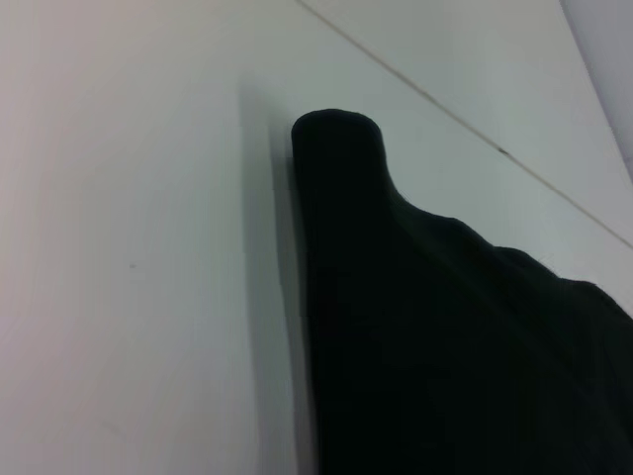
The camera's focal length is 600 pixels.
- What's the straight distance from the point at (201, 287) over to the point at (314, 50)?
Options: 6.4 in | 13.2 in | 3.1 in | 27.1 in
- 6.4 in
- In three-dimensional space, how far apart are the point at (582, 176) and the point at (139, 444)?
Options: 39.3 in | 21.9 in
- 21.9 in
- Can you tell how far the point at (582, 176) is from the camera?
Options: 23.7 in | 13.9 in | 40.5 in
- 23.7 in
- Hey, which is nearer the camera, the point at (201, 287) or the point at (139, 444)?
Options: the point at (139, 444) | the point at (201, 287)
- the point at (139, 444)
